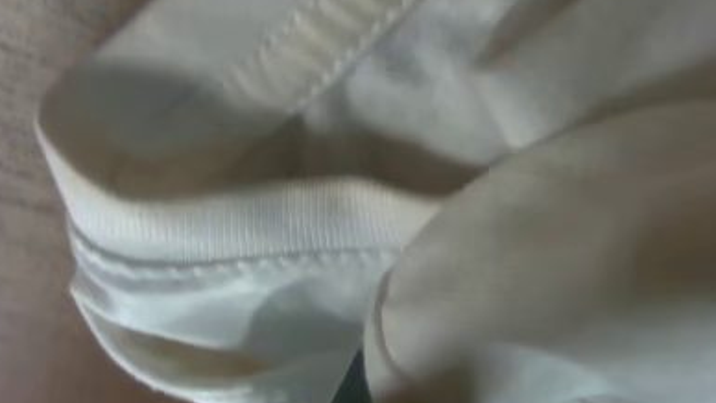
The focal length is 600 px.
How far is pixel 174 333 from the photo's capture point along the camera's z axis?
11.3 cm

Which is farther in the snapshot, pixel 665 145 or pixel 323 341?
pixel 323 341

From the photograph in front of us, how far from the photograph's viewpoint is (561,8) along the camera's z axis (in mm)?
68

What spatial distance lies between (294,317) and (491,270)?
4.0cm

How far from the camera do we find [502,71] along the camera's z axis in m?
0.073

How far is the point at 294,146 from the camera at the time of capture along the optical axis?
0.086 metres

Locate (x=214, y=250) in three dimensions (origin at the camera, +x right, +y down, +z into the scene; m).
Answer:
(-0.022, 0.007, 0.094)

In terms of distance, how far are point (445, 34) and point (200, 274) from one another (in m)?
0.054

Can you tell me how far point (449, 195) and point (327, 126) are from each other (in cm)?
2.0

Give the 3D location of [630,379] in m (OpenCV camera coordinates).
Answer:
(0.037, 0.024, 0.080)

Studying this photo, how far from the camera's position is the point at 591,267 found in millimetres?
74

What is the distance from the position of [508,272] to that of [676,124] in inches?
1.11

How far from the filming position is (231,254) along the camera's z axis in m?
0.094

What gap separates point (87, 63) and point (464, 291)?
6.1cm

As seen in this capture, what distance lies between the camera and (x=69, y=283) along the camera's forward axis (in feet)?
0.414

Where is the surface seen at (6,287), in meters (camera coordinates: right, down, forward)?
(-0.072, 0.018, 0.130)

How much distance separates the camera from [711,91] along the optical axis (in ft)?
0.228

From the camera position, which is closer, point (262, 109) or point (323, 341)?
point (262, 109)

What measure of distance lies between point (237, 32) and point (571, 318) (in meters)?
0.057

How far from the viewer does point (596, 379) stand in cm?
8.1

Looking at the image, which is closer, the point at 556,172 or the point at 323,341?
the point at 556,172
